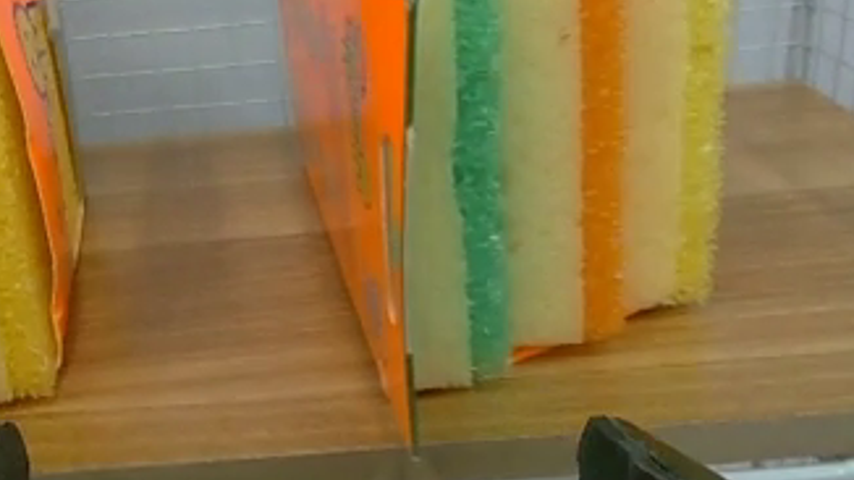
fingertip-to-orange pack at (349, 32) distance = 0.065 meters
